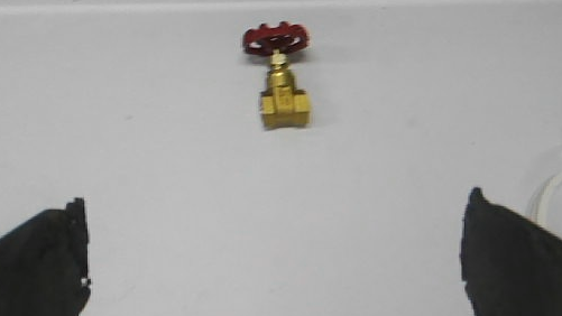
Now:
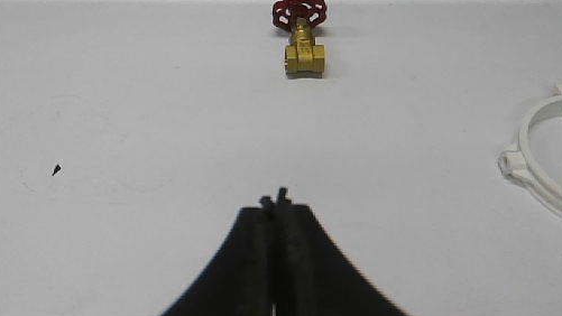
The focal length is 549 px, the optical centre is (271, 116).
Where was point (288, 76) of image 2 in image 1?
[265, 128]
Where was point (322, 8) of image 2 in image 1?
[303, 39]
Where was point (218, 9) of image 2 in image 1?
[171, 24]
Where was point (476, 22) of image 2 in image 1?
[483, 36]
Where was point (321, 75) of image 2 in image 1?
[304, 126]
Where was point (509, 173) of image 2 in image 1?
hidden
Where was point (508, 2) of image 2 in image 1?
[522, 3]
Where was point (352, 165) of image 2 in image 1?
[339, 262]
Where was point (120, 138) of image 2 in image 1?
hidden
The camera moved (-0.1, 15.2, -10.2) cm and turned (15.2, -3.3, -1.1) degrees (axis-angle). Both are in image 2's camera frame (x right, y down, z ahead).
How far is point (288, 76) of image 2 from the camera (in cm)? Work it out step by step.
In image 1: (265, 128)
Lens distortion: small
Without the rotation = (265, 128) rotated by (-15.2, 3.3, 1.1) degrees = (296, 278)
Disparity in y = 278 - 76 = 202 px
Pixels from centre = 278 - 116 = 162 px
Depth = (focal length · move down - pixels from centre · move ahead) / disparity = (549 · 15.2 - 162 · (-10.2)) / 202 = (8344.8 - (-1652.4)) / 202 = 9997.2 / 202 = 49.5 cm
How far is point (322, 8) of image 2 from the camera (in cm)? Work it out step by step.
In image 1: (303, 39)
Lens distortion: small
Without the rotation = (303, 39) rotated by (-15.2, 3.3, 1.1) degrees = (335, 186)
Disparity in y = 186 - 8 = 178 px
Pixels from centre = 186 - 116 = 70 px
Depth = (focal length · move down - pixels from centre · move ahead) / disparity = (549 · 15.2 - 70 · (-10.2)) / 178 = (8344.8 - (-714)) / 178 = 9058.8 / 178 = 50.9 cm
